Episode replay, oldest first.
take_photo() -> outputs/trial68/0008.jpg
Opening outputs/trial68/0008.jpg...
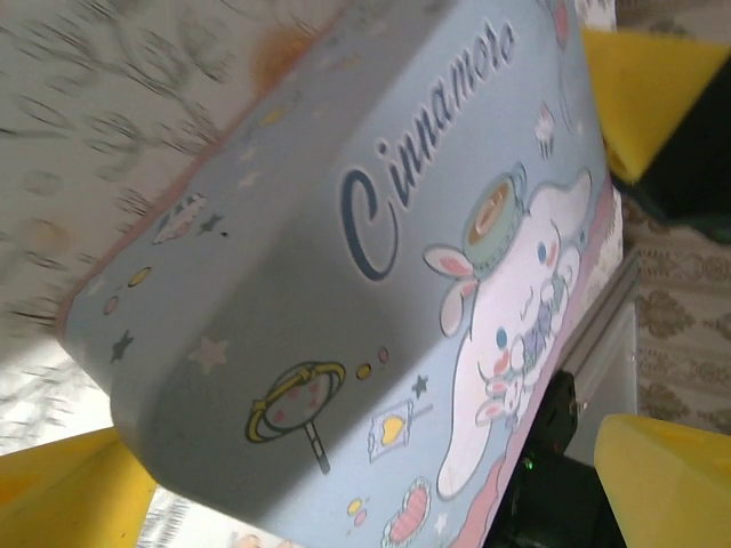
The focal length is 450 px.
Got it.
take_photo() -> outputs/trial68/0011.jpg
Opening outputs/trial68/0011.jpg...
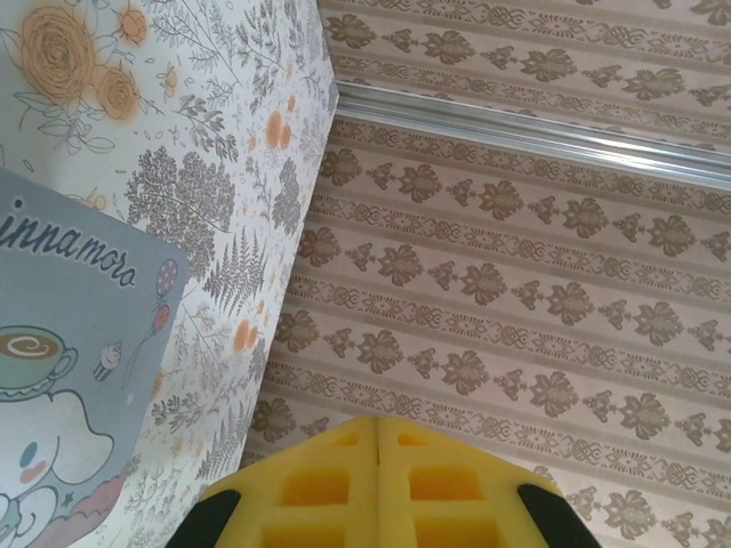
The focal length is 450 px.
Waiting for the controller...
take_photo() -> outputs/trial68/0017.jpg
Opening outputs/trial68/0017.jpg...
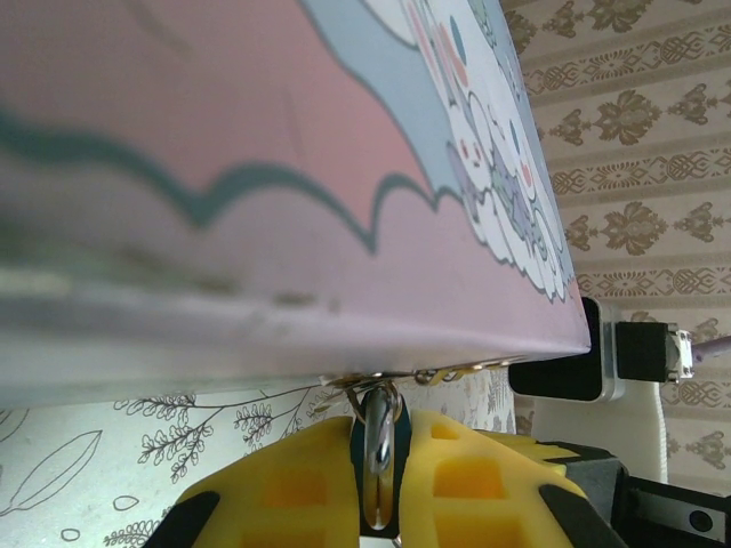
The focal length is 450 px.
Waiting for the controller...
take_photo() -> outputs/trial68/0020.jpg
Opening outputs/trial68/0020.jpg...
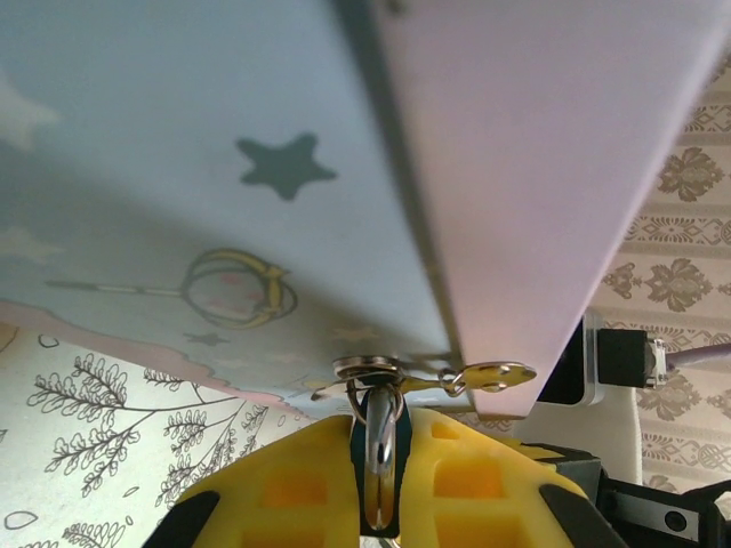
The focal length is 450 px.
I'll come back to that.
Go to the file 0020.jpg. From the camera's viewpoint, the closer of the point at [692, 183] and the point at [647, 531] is the point at [647, 531].
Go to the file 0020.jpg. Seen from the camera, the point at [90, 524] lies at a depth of 0.107 metres.
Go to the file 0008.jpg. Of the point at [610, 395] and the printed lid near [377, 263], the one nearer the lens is the printed lid near [377, 263].
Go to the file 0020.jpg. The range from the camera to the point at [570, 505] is 0.059 metres.
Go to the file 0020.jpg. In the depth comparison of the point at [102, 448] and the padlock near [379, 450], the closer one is the padlock near [379, 450].
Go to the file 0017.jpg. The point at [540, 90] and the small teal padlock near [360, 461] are 0.647 metres apart.
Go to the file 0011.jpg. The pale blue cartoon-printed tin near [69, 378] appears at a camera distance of 0.154 metres.
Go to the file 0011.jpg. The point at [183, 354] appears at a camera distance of 0.394 metres.
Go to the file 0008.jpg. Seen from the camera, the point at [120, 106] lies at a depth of 0.121 metres.
